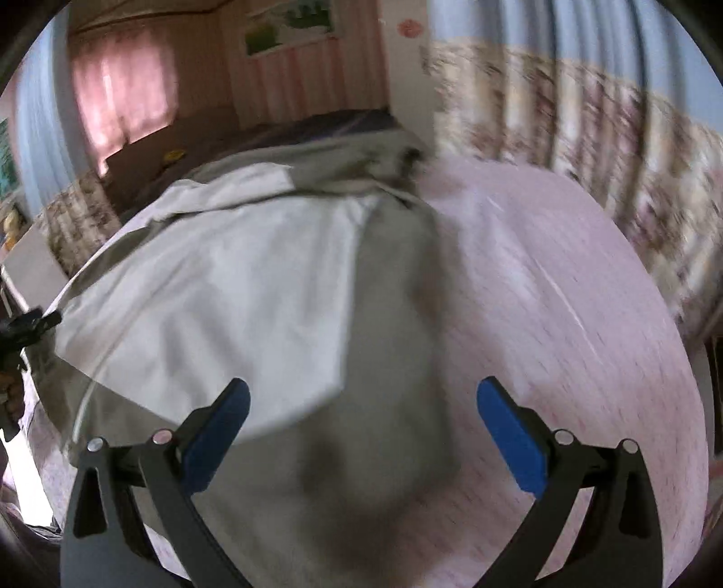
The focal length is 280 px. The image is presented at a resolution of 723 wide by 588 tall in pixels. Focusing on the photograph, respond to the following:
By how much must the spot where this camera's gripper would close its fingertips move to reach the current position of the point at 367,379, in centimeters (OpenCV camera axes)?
(0.2, 1.2, 2.9)

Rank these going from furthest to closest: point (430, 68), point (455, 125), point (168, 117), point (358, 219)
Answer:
point (168, 117), point (430, 68), point (455, 125), point (358, 219)

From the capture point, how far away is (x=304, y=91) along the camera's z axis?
2.62 m

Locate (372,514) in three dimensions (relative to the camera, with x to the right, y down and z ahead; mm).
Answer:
(5, 102, 101)

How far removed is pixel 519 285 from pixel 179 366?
0.889 ft

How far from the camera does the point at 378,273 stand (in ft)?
0.71

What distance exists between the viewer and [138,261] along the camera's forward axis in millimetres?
306

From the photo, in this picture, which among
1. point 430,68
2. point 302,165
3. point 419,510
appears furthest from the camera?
point 430,68

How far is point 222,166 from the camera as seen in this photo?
460mm

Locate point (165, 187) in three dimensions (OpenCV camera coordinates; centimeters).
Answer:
(-157.5, -87.9, 167.7)

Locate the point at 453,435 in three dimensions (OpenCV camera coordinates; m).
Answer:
(0.047, 0.073, 0.128)

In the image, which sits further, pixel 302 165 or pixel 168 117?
pixel 168 117

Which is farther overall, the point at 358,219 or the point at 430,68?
the point at 430,68

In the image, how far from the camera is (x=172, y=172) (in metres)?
1.86

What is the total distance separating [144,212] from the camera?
558 millimetres

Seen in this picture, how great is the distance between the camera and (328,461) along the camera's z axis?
0.12 meters

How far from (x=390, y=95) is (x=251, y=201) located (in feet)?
7.99

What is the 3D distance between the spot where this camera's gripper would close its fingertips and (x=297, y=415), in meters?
0.05

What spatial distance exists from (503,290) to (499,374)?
0.254 feet

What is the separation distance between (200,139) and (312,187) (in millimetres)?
3337

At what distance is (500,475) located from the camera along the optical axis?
10.6cm

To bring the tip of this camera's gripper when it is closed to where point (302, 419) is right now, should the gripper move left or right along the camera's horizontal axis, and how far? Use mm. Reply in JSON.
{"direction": "left", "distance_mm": 35}

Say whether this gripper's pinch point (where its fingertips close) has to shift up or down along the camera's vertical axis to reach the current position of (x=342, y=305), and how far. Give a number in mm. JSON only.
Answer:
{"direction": "up", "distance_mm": 31}

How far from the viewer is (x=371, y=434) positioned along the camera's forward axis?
0.13 m

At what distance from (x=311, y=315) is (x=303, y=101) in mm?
3535

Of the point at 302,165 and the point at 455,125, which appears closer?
the point at 302,165

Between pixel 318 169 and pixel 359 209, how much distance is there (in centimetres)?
7.9
